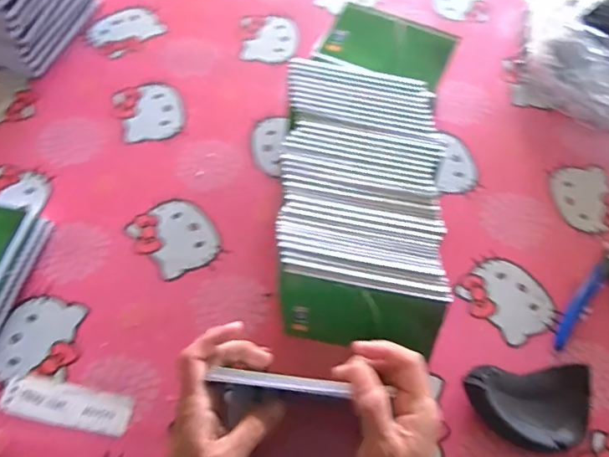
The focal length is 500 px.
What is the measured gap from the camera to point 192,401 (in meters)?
0.35

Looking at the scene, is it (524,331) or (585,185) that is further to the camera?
(585,185)

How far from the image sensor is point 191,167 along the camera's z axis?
528mm

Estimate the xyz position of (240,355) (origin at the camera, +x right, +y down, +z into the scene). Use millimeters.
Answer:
(-47, 96, 378)

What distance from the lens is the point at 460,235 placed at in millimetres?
474

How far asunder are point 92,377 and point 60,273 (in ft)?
0.34

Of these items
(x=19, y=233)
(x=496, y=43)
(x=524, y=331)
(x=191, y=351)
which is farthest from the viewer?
(x=496, y=43)

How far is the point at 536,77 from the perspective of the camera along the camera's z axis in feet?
1.72

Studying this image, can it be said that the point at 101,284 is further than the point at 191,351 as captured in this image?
Yes

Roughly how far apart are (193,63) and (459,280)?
1.266ft

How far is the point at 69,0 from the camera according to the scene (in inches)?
23.50

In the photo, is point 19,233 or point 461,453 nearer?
point 461,453

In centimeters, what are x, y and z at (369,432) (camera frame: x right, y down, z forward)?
(4.2, 13.0, 31.0)

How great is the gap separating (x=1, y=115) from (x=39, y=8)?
12.0cm

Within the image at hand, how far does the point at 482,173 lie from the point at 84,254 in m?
0.40

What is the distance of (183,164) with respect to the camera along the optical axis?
0.53 meters

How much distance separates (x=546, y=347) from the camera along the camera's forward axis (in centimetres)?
42.0

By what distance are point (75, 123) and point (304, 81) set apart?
0.849ft

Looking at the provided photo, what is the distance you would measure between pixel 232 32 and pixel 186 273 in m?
0.31

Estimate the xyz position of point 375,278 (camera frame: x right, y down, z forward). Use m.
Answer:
(0.057, 0.040, 0.390)

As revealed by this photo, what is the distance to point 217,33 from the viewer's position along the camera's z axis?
0.61 meters

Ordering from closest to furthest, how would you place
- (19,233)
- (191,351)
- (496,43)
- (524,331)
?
(191,351)
(524,331)
(19,233)
(496,43)

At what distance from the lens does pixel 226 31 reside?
60.9 cm
